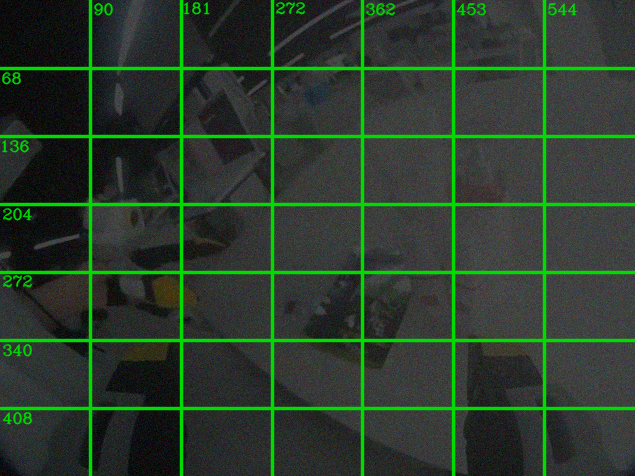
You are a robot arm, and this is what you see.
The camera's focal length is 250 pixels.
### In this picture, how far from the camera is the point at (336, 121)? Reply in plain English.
Estimated at 268.8 centimetres.

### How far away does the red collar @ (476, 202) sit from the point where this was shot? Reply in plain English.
Looks like 13.8 centimetres.

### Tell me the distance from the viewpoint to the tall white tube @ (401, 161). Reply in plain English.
Roughly 16.4 centimetres from the viewpoint.

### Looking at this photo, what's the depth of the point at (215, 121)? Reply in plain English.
I'd say 68.8 centimetres.

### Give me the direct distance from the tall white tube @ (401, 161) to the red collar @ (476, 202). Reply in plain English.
It comes to 6.0 centimetres.

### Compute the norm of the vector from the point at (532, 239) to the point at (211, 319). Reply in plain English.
Somewhere around 52.4 centimetres.

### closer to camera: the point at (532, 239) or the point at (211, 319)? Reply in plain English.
The closer one is the point at (532, 239).

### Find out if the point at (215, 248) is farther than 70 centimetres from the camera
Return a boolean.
False

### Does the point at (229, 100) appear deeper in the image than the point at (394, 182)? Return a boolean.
True

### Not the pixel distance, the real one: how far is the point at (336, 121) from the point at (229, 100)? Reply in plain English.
It comes to 234.3 centimetres.

